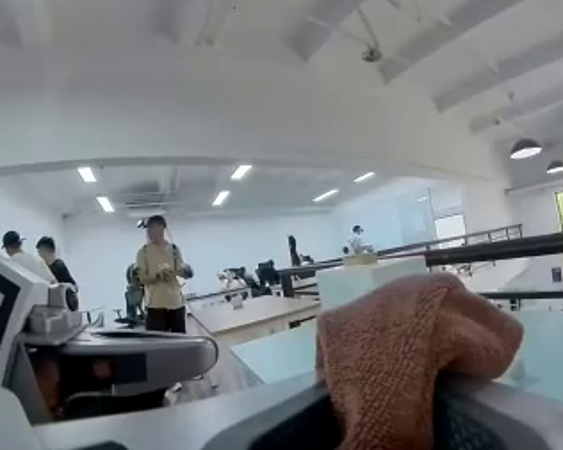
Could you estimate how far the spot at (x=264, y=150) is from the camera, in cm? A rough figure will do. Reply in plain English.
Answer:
In this image, the depth of the spot at (x=264, y=150) is roughly 315 cm.
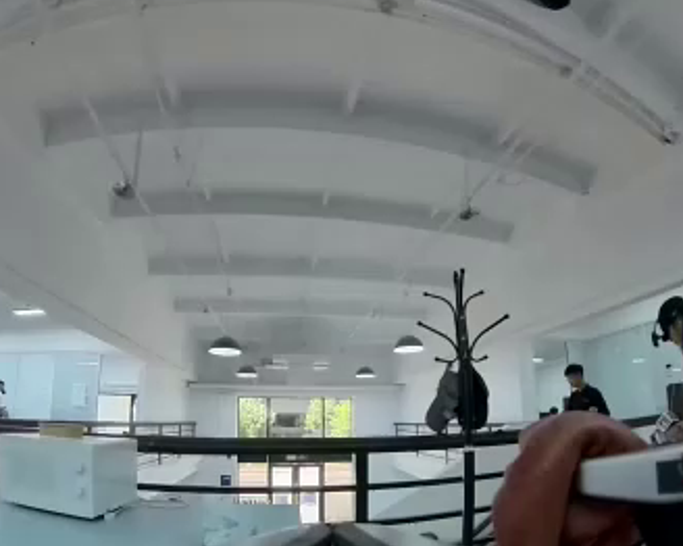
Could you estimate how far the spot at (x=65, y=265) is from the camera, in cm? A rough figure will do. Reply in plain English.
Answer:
In this image, the depth of the spot at (x=65, y=265) is roughly 308 cm.
